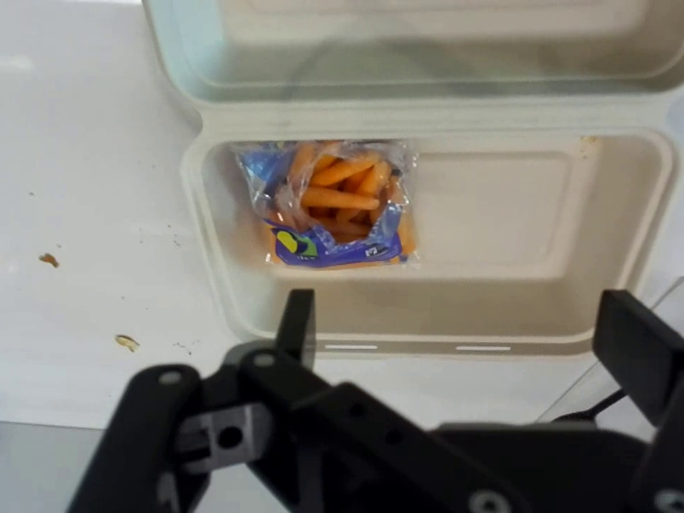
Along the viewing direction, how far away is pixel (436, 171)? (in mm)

291 mm.

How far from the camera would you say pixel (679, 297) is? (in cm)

33.8 cm.

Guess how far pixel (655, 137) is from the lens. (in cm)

23.5 cm.

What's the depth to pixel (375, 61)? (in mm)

253 mm.

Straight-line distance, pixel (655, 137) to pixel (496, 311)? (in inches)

5.4 in.

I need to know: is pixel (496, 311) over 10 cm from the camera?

Yes.

